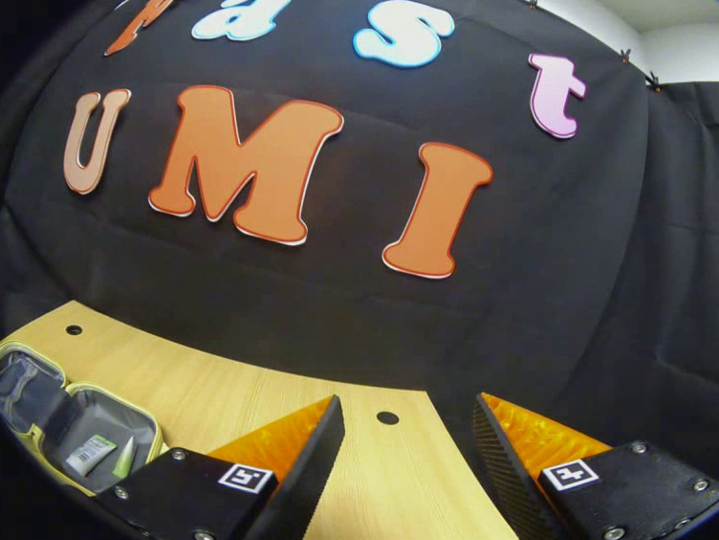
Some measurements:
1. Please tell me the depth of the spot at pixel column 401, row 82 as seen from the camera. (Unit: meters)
0.474 m.
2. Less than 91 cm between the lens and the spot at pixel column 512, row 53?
Yes.
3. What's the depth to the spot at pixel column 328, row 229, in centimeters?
56.7 cm.
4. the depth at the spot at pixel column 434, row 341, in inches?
26.1 in.
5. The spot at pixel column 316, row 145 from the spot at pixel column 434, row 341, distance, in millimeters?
527 mm.
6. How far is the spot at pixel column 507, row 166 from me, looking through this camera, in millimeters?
530 mm.
